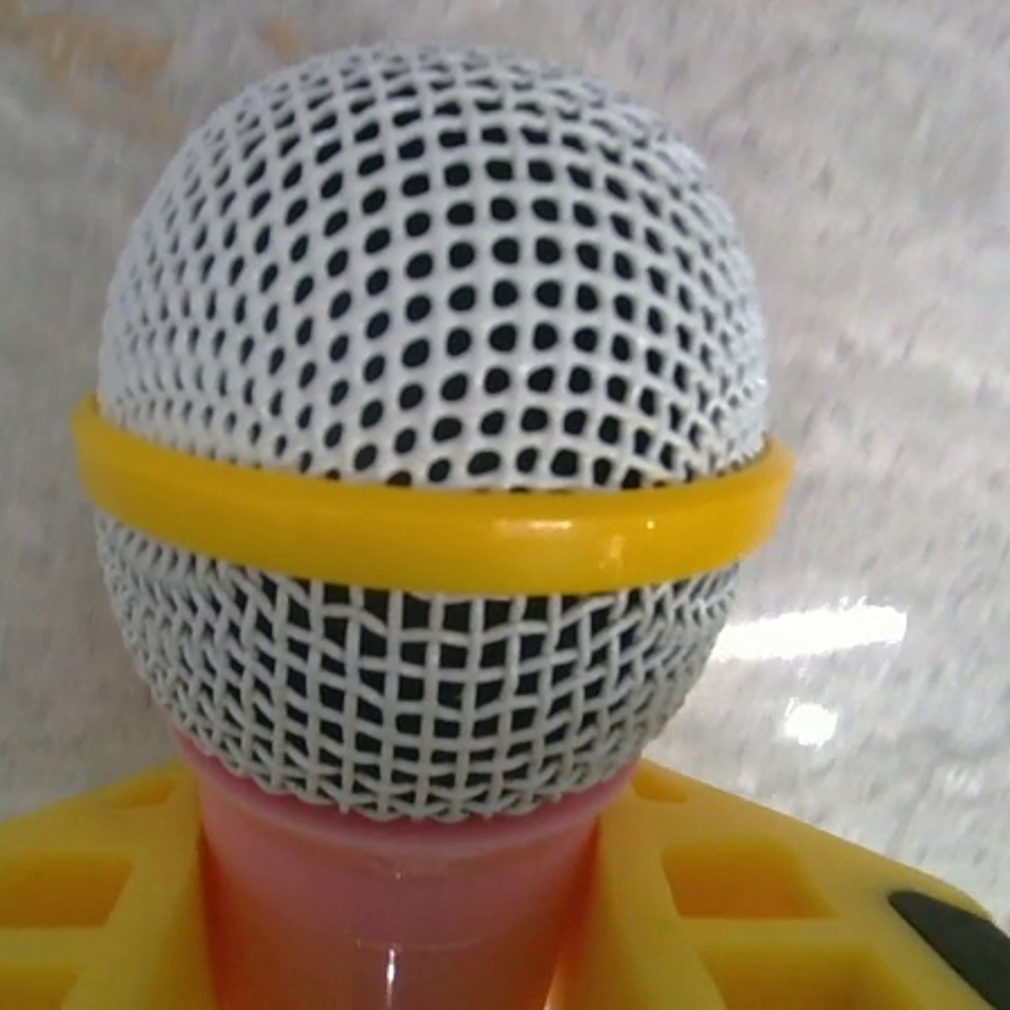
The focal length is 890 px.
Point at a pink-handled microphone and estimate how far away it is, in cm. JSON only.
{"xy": [435, 471], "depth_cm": 5.0}
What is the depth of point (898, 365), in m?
0.10
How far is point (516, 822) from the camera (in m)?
0.06
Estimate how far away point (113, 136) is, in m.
0.09
